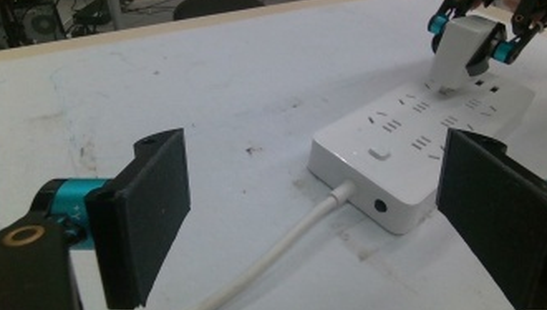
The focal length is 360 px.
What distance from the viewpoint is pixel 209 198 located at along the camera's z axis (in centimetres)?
25.0

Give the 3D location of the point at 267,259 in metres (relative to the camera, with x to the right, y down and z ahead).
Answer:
(-0.003, 0.059, 0.206)

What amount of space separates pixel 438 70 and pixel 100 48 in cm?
35.5

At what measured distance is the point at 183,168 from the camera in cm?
10.1

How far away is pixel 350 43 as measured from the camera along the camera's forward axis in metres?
0.448

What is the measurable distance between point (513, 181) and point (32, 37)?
1765 mm

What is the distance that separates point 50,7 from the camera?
56.05 inches

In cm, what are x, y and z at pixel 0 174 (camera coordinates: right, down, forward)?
(-19.3, 1.4, 25.8)

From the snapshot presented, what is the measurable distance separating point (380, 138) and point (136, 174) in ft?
0.694

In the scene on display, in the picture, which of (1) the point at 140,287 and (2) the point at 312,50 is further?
(2) the point at 312,50

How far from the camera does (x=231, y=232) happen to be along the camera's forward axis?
9.00 inches

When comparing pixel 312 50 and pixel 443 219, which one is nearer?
pixel 443 219

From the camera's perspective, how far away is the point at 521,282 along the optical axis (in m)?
0.074

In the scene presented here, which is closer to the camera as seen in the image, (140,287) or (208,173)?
(140,287)

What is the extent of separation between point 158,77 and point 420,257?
0.959ft

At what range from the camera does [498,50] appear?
0.270 m

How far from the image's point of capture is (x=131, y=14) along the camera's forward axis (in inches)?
86.11
